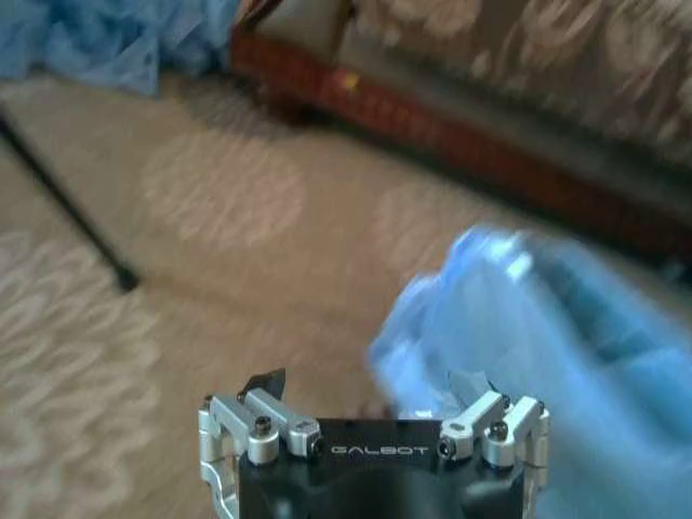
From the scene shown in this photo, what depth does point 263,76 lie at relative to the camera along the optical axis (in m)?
0.88

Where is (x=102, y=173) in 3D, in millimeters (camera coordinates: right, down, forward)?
(-484, -132, 679)

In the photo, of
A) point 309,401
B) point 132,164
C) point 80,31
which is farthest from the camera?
point 80,31

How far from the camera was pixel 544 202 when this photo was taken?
2.997 ft

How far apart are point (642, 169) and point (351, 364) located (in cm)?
76.6

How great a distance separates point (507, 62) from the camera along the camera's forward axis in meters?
0.72

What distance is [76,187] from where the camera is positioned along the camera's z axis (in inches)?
25.22

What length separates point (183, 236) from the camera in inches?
25.43

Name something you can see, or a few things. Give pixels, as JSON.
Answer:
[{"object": "garbage bag", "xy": [541, 367]}]

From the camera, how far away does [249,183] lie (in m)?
0.80

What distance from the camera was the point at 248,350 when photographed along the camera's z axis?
21.39 inches

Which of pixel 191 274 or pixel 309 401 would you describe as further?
pixel 191 274

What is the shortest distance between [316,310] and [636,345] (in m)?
0.45

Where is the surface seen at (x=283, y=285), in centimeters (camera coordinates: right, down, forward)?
(-12.4, 3.1, 64.7)

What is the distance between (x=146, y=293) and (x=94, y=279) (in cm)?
7.5

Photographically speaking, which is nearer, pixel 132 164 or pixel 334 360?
pixel 334 360

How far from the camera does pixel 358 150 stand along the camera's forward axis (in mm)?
1056

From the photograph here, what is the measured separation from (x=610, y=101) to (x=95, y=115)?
1.11m
